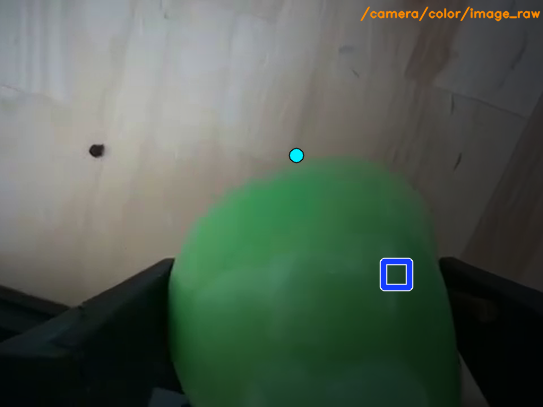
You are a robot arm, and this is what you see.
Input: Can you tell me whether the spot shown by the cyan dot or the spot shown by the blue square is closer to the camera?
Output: spot shown by the blue square
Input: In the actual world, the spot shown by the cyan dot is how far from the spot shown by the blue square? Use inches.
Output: 3
